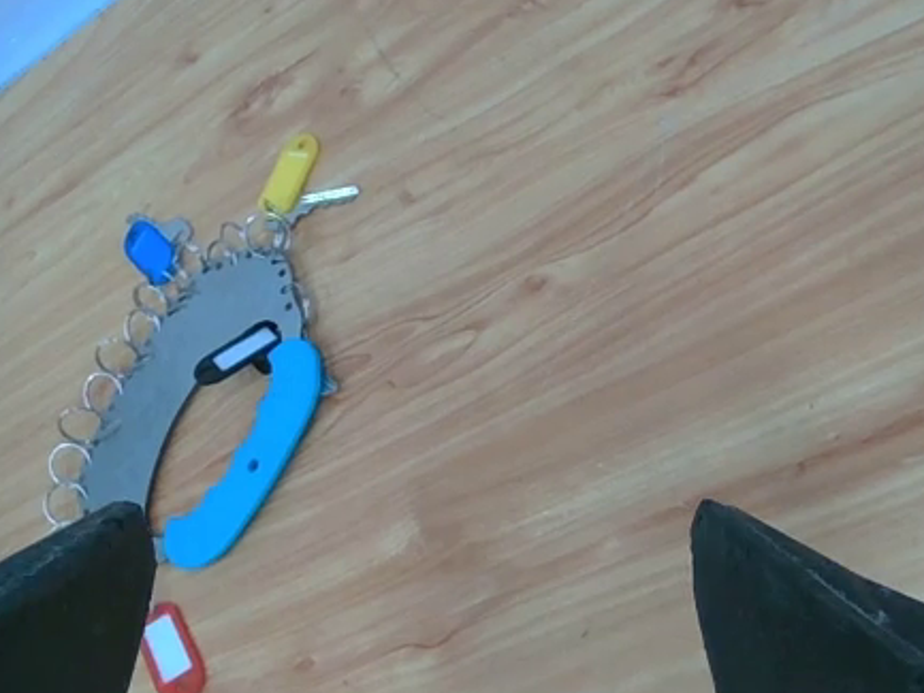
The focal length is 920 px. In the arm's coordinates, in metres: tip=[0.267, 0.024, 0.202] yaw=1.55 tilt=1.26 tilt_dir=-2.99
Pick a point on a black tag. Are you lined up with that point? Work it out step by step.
Black tag: at (237, 352)
Spot straight below the gripper: (673, 633)
Error right in the picture ≈ -0.185 m
Error up in the picture ≈ 0.134 m
Picture right, in the arm's axes = (cos(yaw), sin(yaw)) = (cos(1.55), sin(1.55)) = (0.021, 1.000)
Picture up, in the arm's axes = (-sin(yaw), cos(yaw)) = (-1.000, 0.021)
Move = error right × picture right + error up × picture up = -0.185 × (0.021, 1.000) + 0.134 × (-1.000, 0.021) = (-0.138, -0.182) m
Target = tip + move = (0.267, 0.024) + (-0.138, -0.182) = (0.129, -0.158) m
Length of the move = √((-0.138)² + (-0.182)²) = 0.228 m
Lined up (within 0.02 m)? 0.228 ≥ 0.02, so no
